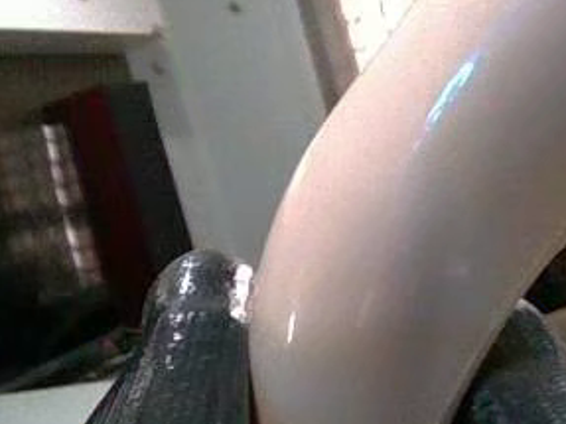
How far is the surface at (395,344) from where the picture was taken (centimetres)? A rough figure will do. 6 cm.
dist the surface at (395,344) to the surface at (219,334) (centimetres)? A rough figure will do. 2 cm.
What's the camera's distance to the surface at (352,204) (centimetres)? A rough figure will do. 7 cm.
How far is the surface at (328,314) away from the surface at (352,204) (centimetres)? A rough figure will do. 1 cm.
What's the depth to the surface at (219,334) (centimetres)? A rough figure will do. 7 cm.
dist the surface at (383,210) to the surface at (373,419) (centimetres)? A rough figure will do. 2 cm.
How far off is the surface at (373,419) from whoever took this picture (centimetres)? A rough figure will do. 7 cm.
